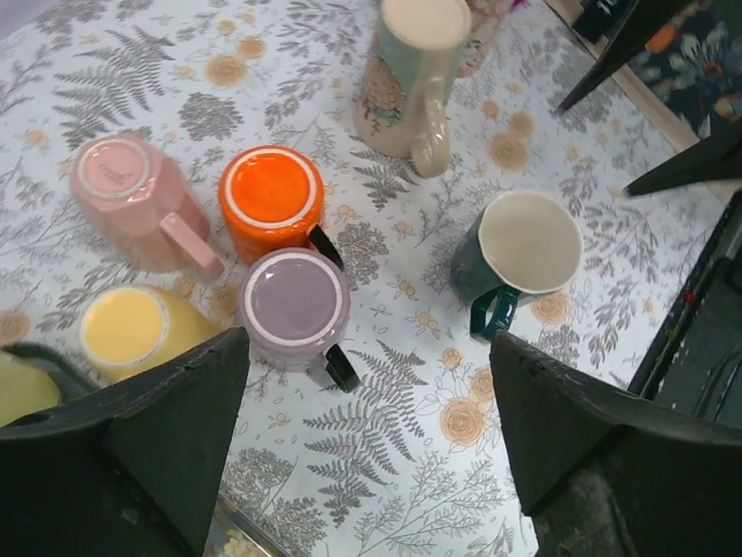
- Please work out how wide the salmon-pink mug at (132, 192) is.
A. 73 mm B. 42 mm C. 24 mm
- A
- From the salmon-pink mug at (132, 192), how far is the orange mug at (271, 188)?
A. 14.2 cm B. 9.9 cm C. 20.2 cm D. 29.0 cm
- B
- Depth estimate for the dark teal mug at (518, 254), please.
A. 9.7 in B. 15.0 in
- B
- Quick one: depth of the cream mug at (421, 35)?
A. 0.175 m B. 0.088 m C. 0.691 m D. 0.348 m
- D
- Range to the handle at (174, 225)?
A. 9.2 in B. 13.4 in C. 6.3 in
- B
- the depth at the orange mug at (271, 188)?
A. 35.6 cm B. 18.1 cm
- A
